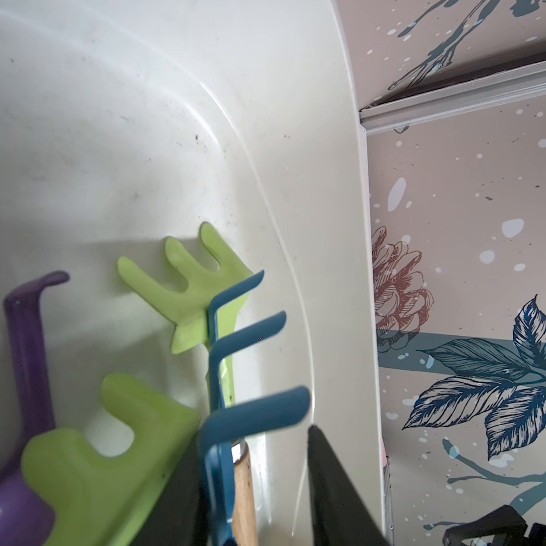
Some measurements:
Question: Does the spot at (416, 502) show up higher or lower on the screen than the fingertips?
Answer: Lower.

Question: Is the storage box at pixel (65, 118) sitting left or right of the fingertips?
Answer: Left.

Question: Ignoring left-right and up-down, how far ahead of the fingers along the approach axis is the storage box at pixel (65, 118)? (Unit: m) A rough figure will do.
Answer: 0.06 m.

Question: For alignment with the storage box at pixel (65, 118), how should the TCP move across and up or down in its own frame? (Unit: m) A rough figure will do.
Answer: Left: 0.07 m, up: 0.08 m.

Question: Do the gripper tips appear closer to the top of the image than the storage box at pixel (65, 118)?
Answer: No.

